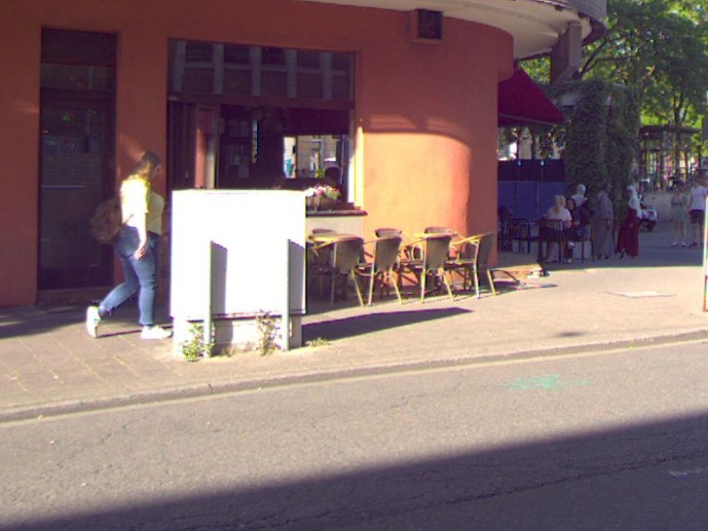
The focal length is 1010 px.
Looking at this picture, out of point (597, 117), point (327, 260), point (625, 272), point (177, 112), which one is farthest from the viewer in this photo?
point (597, 117)

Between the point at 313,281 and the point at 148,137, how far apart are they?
286 centimetres

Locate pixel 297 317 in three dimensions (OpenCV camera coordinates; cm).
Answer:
(-56, 49, 1020)

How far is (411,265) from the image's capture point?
13720 millimetres

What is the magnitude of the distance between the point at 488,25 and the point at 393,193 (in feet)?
10.5

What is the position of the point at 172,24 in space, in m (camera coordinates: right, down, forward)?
(-2.23, -2.83, 12.20)

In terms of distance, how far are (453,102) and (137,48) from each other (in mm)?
4676

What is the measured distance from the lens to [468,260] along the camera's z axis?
12.8m

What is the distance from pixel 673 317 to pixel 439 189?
4.28 meters

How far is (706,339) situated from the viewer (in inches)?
394

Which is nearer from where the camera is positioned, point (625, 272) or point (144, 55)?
point (144, 55)

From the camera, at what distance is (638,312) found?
11.3 meters

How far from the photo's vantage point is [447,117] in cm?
1431

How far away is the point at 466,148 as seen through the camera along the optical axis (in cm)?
1462

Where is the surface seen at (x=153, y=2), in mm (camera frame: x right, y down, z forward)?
(-2434, -3059, 12066)

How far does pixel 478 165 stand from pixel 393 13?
8.67 feet

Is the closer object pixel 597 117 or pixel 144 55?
pixel 144 55

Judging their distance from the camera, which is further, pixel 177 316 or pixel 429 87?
pixel 429 87

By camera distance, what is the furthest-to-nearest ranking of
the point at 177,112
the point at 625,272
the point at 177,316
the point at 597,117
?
the point at 597,117 > the point at 625,272 > the point at 177,112 > the point at 177,316

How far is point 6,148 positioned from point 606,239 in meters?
14.3

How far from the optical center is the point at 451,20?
46.6ft

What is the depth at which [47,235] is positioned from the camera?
39.9ft

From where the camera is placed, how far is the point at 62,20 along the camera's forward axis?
457 inches
